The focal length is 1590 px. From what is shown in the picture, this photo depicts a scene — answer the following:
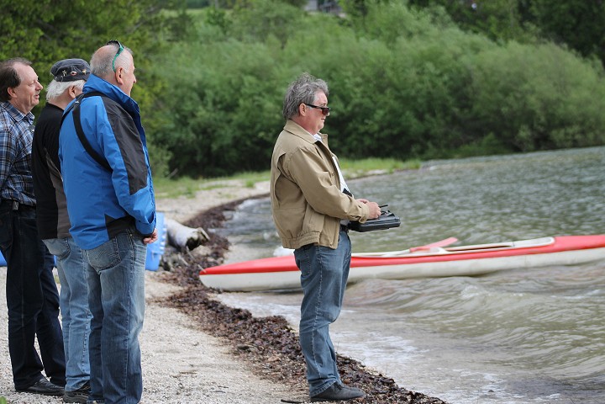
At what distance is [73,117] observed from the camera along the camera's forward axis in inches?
303

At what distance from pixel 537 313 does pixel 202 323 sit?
11.5 feet

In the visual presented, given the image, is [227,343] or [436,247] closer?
[227,343]

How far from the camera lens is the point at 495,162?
71187mm

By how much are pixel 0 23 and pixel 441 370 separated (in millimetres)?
24721

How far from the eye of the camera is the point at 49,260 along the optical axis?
366 inches

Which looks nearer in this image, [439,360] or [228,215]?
[439,360]

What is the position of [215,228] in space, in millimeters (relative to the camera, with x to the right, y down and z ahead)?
(-1843, 561, 33625)

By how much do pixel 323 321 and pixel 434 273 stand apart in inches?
442

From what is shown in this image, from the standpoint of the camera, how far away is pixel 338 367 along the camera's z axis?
12.0 meters

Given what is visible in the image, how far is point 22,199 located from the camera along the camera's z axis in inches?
356

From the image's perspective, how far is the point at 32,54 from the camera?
3591 cm

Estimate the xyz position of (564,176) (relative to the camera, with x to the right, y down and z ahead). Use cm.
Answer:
(862, -84, 5225)

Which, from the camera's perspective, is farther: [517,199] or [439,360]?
[517,199]

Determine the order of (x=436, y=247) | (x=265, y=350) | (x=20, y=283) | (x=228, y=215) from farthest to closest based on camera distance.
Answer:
(x=228, y=215), (x=436, y=247), (x=265, y=350), (x=20, y=283)

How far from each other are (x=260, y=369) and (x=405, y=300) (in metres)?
6.88

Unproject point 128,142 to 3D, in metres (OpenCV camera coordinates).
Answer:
(-0.83, -0.28, 7.52)

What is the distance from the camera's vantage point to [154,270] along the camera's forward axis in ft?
67.6

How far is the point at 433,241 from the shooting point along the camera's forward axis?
28.5m

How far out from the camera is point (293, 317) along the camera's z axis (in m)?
16.9

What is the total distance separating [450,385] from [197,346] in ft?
8.38

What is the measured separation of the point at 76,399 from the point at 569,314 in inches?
335

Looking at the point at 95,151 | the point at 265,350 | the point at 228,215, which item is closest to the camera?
the point at 95,151
